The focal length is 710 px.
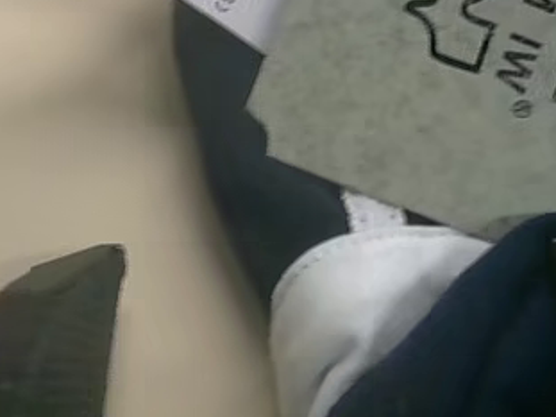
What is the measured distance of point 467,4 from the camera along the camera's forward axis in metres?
0.113

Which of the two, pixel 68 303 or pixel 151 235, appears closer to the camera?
pixel 68 303

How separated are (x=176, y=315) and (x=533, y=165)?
0.060 meters

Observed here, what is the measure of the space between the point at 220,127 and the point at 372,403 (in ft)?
0.157

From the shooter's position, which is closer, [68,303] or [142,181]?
[68,303]

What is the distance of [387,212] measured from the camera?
104mm

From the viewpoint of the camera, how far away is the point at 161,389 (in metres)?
0.105

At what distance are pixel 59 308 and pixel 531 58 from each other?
0.268 feet

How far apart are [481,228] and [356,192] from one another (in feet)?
0.067

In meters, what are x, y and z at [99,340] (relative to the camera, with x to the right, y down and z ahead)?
(-0.022, 0.016, 0.085)

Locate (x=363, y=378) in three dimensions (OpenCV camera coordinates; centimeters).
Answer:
(1.1, 2.1, 8.7)

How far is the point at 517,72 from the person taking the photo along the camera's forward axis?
0.365 ft

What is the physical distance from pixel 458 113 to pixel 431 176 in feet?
0.036

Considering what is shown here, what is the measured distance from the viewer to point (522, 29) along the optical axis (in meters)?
0.113

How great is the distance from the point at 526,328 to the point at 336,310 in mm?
24

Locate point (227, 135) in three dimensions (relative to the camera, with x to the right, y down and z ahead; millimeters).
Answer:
(-8, -11, 107)

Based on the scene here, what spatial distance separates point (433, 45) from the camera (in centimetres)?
11.1

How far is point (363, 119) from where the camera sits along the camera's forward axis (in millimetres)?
107

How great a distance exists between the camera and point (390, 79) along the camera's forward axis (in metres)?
0.109

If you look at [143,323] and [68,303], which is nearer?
[68,303]

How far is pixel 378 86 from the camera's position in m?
0.108
